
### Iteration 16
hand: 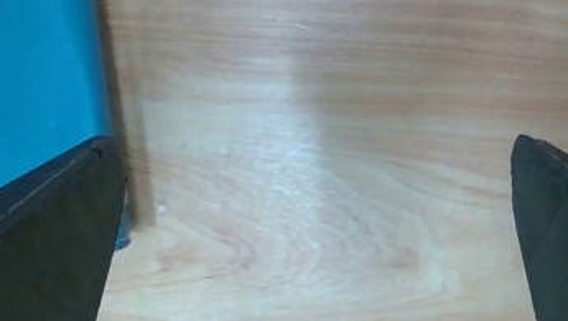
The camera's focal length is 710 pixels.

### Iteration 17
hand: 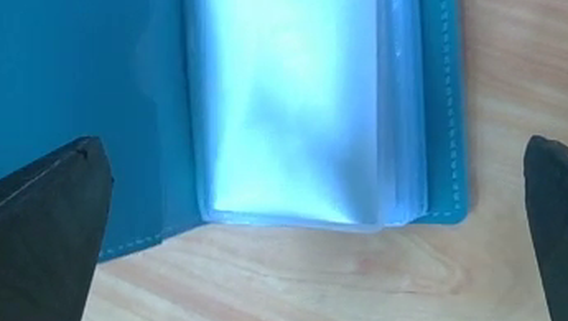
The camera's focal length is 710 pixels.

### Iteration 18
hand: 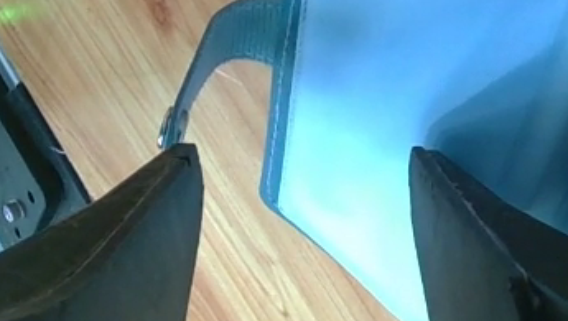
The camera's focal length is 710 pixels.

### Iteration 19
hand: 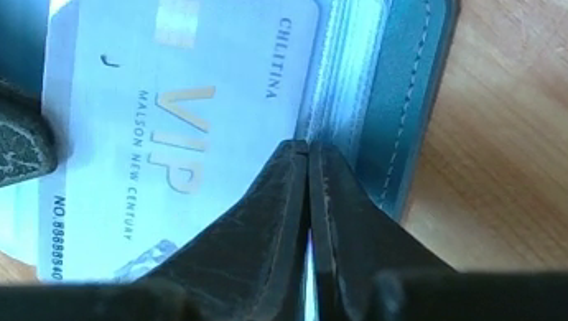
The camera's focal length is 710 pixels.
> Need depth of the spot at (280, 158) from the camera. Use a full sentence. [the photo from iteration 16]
The camera is separated from the spot at (280, 158) by 20.9 centimetres.
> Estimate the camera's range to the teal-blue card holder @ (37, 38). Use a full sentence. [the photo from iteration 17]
In camera coordinates, the teal-blue card holder @ (37, 38) has a depth of 17.0 centimetres.
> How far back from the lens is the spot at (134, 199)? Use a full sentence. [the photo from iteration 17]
The z-distance from the camera to the spot at (134, 199) is 19.3 centimetres.
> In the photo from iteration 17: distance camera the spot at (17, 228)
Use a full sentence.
The spot at (17, 228) has a depth from the camera of 11.0 centimetres.
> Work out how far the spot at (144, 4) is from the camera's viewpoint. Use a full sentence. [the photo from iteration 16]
From the lens, the spot at (144, 4) is about 21.1 centimetres away.
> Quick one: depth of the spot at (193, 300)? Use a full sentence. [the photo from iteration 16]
From the lens, the spot at (193, 300) is about 23.1 centimetres away.
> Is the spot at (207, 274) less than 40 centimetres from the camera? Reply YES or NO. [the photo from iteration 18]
YES
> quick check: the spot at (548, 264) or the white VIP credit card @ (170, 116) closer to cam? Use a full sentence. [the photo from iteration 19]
Depth-wise, of the spot at (548, 264) and the white VIP credit card @ (170, 116), the nearer is the spot at (548, 264).
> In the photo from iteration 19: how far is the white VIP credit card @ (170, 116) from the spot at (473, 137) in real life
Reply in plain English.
Straight-line distance, the spot at (473, 137) to the white VIP credit card @ (170, 116): 6.3 centimetres.
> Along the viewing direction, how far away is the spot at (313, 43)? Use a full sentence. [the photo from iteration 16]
The camera is separated from the spot at (313, 43) by 19.6 centimetres.
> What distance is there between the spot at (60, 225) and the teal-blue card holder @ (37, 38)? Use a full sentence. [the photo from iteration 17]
The direct distance between the spot at (60, 225) and the teal-blue card holder @ (37, 38) works out to 6.2 centimetres.
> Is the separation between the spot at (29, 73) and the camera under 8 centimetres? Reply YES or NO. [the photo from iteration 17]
NO
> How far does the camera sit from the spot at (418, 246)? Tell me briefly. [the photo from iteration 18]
The depth of the spot at (418, 246) is 14.6 centimetres.
